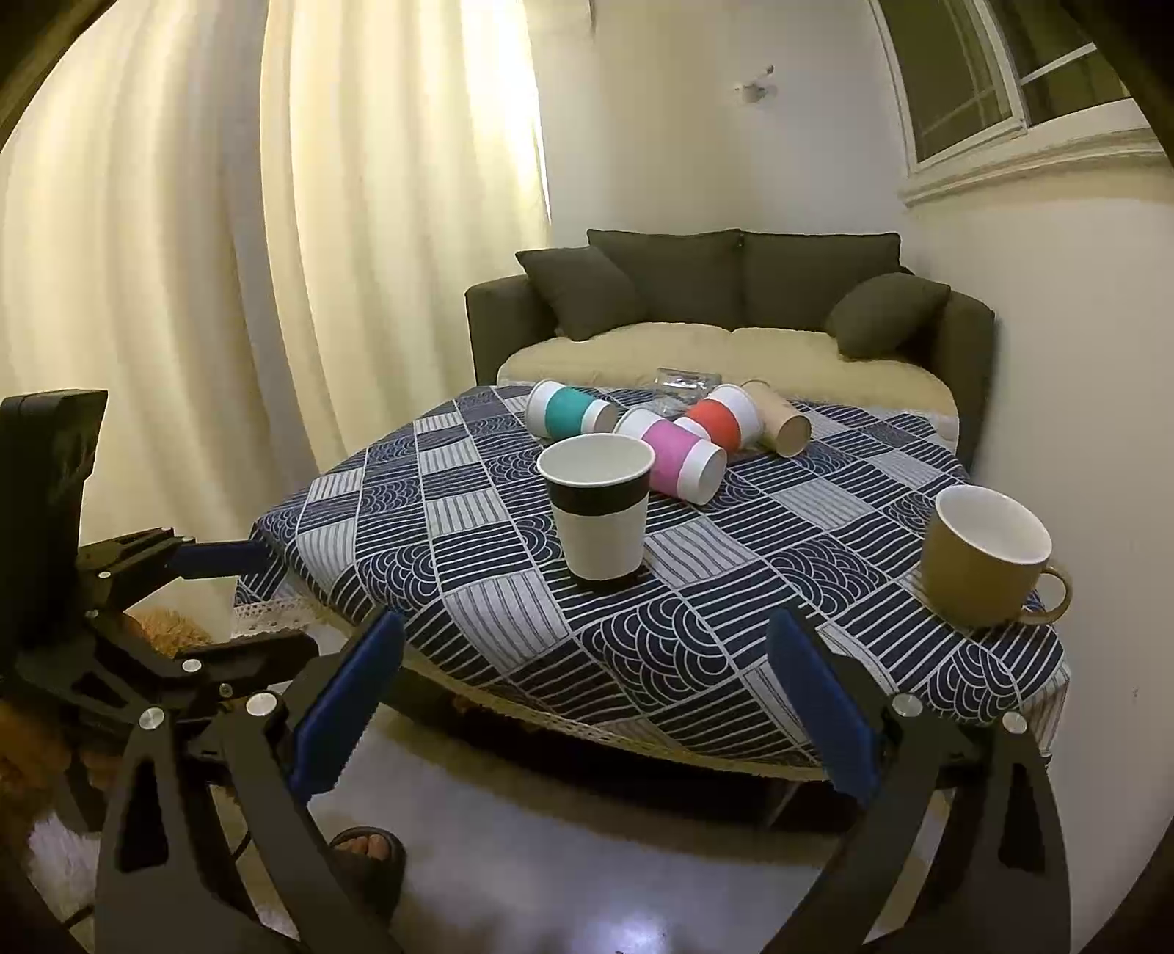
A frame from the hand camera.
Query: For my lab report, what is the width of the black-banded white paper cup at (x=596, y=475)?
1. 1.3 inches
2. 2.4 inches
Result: 2
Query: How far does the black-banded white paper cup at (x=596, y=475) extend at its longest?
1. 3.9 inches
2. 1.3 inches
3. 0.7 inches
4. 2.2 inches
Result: 1
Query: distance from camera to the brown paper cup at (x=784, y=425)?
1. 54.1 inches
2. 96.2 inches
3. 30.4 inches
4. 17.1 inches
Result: 4
